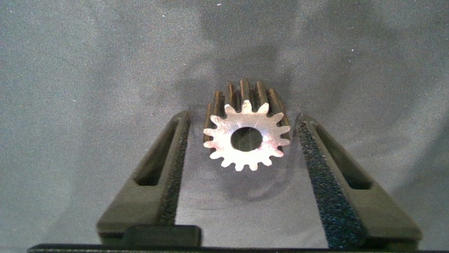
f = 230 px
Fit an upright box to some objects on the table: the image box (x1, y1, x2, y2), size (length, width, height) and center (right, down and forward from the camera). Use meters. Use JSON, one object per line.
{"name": "silver metal gear", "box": [203, 79, 290, 171], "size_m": [0.040, 0.039, 0.025], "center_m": [0.011, -0.002, 0.115]}

